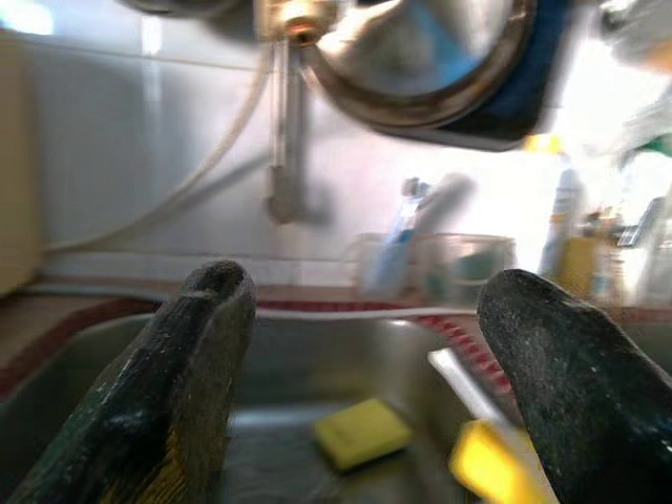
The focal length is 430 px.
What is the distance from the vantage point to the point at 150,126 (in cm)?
51.2

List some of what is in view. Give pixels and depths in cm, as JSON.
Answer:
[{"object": "sponge", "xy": [362, 433], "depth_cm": 49.2}]

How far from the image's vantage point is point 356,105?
0.513m

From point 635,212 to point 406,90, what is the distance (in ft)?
1.239

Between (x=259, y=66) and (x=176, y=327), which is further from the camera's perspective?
(x=259, y=66)

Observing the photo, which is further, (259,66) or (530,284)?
(259,66)

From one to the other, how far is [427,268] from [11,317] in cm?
44.6

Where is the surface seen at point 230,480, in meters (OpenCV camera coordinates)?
(-0.114, 0.244, 0.439)

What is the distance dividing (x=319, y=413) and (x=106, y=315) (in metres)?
0.274

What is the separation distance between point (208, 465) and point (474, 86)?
53.1 centimetres

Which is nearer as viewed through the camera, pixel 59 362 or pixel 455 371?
pixel 455 371

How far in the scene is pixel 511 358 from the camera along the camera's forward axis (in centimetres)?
8.9

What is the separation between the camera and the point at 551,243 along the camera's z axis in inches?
21.29

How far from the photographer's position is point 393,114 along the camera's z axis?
51.4 centimetres

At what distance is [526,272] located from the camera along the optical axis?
0.096m

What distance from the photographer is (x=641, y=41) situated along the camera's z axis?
557 mm

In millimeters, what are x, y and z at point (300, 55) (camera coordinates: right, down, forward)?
(-47, -236, 514)

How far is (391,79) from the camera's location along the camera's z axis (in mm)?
486
